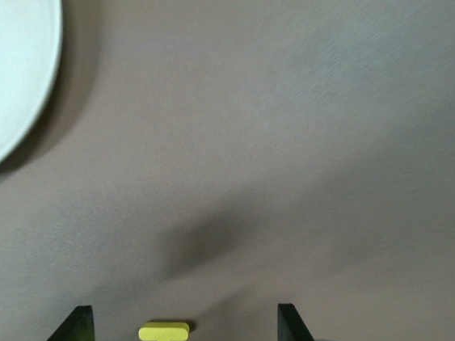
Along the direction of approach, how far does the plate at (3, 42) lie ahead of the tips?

38 millimetres

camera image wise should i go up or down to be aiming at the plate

up

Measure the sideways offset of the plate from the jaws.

left by 110 millimetres

